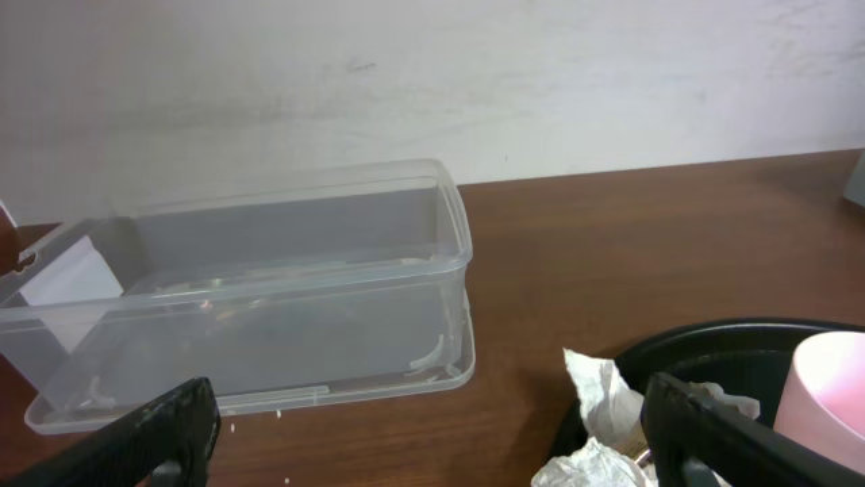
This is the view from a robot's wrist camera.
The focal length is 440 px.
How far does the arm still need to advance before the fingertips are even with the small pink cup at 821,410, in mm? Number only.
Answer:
62
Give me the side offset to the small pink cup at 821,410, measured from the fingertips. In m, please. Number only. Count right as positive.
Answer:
0.162
